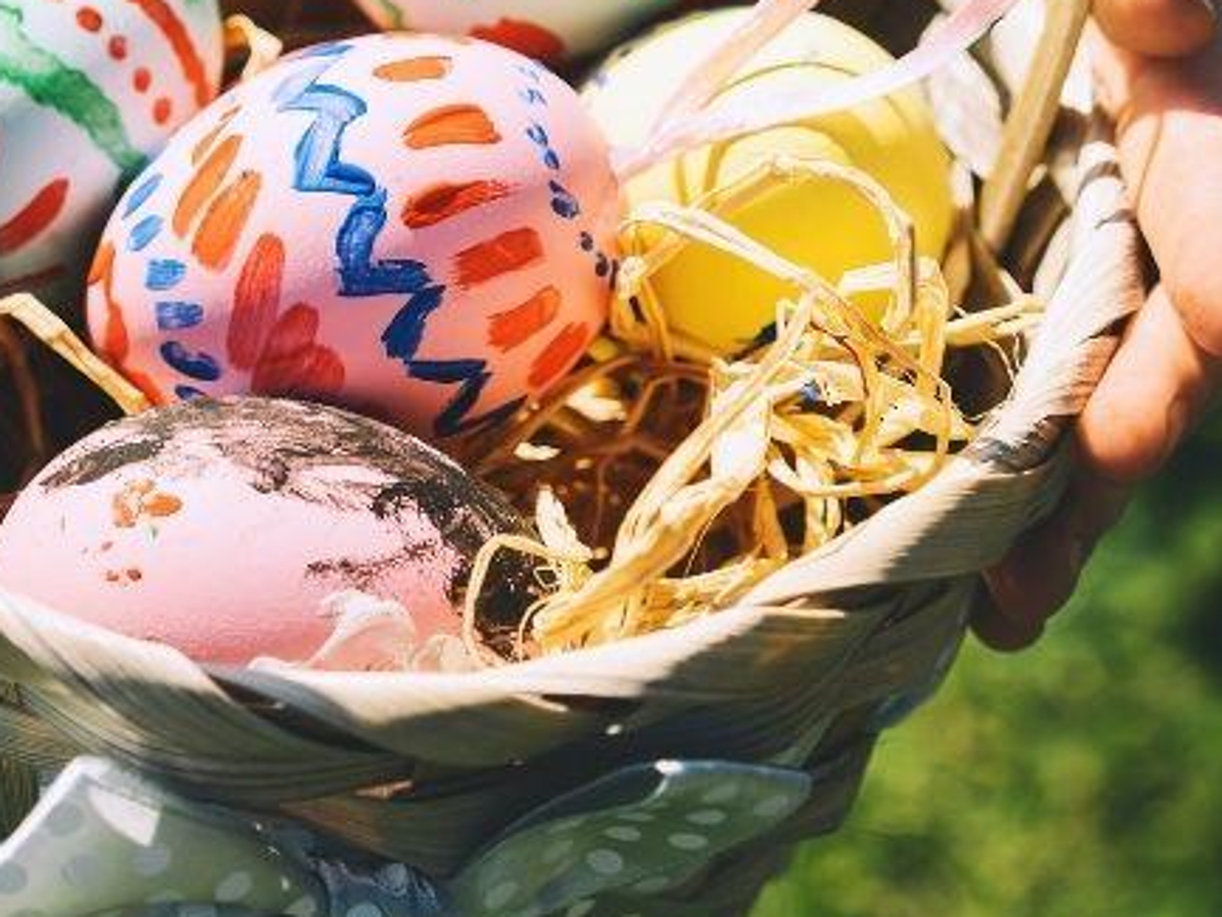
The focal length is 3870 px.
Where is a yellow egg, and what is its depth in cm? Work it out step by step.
Location: (785, 204)
Edges: (582, 88), (946, 238)
Size in the image = √((946 - 582)² + (238 - 88)²) = 394 px
Actual size ≈ 4.5 cm
Depth = focal length · actual size / size in the image = 3870 · 4.5 / 394 = 44.2 cm
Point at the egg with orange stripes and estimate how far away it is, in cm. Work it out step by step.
Location: (365, 238)
Edges: (88, 289), (613, 193)
Size in the image = √((613 - 88)² + (289 - 193)²) = 534 px
Actual size ≈ 5.9 cm
Depth = focal length · actual size / size in the image = 3870 · 5.9 / 534 = 42.8 cm
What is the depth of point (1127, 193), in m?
0.412
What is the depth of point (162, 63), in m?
0.450
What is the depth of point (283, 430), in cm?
40.6
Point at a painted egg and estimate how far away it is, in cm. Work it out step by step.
Location: (258, 534)
Edges: (4, 523), (512, 562)
Size in the image = √((512 - 4)² + (562 - 523)²) = 509 px
Actual size ≈ 5.2 cm
Depth = focal length · actual size / size in the image = 3870 · 5.2 / 509 = 39.5 cm
